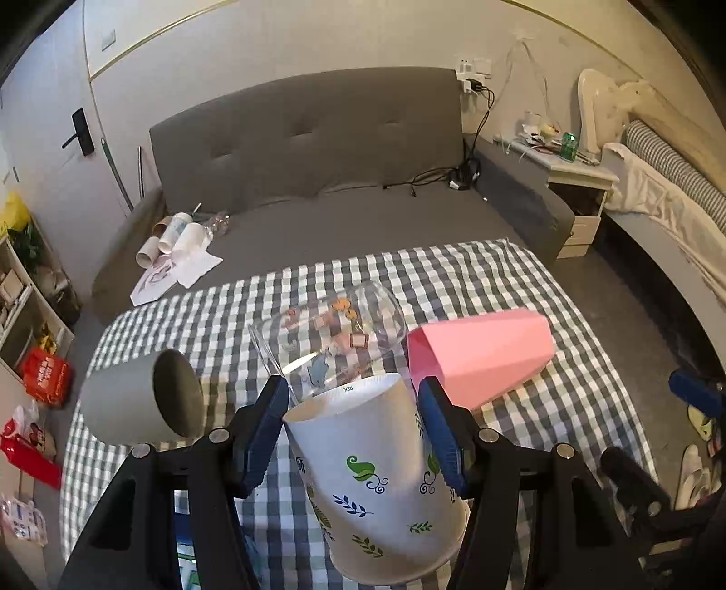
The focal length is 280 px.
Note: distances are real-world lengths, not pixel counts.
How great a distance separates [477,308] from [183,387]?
0.273m

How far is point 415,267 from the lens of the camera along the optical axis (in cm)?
28.2

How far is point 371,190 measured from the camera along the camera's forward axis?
880 mm

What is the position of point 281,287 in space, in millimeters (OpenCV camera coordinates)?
(-76, -26, 291)

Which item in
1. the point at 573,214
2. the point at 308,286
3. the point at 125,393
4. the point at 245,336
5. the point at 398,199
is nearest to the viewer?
the point at 125,393

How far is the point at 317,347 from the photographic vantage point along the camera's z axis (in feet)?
0.539

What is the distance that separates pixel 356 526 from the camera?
3.04 inches

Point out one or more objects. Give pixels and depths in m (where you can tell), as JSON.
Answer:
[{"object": "clear printed glass", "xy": [336, 335]}, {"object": "grey sofa", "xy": [317, 181], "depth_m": 0.893}, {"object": "white paper cup", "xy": [371, 482], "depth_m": 0.079}, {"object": "grey cup", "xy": [136, 405], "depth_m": 0.137}, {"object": "pink faceted cup", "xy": [480, 354], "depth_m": 0.147}]

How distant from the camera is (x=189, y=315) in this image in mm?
278

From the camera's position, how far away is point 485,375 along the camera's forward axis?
0.144m

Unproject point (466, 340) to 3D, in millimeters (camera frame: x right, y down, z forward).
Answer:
(66, 17, 152)

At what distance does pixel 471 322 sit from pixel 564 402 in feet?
0.380

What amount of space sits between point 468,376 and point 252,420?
4.44 inches

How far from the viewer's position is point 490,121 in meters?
0.872

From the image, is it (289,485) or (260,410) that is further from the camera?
(289,485)

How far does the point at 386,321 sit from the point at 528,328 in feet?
0.323

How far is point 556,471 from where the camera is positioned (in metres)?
0.051

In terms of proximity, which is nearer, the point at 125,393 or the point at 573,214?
the point at 125,393
